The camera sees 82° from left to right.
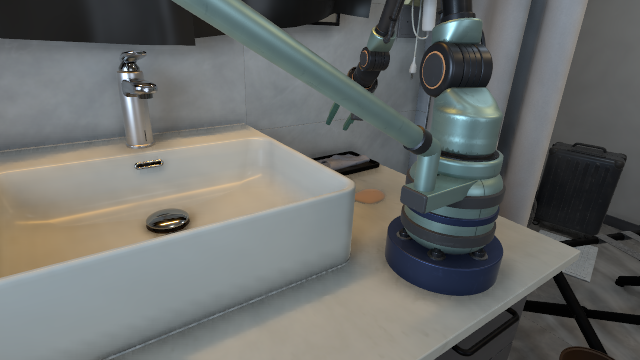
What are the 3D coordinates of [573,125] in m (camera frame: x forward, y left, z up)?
(2.530, -1.735, 0.373)

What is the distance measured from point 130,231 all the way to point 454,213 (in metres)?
0.488

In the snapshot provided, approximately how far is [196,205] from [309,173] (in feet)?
0.703

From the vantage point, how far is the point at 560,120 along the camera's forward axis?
2.590 metres

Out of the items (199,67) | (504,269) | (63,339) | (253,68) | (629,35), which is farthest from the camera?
(629,35)

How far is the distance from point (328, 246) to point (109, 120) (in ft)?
1.617

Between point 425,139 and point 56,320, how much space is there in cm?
41.8

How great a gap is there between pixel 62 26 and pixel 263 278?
50.6 centimetres

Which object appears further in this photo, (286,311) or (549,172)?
(549,172)

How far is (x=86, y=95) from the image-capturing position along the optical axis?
0.673 metres

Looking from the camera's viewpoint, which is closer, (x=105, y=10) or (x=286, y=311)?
(x=286, y=311)

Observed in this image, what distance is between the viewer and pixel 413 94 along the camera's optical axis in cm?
117.2

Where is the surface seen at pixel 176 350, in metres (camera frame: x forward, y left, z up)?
(0.419, 0.163, -0.193)

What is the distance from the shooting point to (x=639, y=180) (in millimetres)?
2291

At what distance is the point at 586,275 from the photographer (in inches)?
75.48

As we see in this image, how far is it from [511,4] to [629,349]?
58.65 inches

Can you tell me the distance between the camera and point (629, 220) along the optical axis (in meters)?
2.372

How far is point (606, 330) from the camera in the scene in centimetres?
157.5

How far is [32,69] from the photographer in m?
0.617

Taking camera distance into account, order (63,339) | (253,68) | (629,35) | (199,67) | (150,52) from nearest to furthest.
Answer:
1. (63,339)
2. (150,52)
3. (199,67)
4. (253,68)
5. (629,35)

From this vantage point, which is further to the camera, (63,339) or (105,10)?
(105,10)

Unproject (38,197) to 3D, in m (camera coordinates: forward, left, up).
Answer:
(0.571, 0.435, -0.027)

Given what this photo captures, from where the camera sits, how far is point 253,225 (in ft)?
1.502
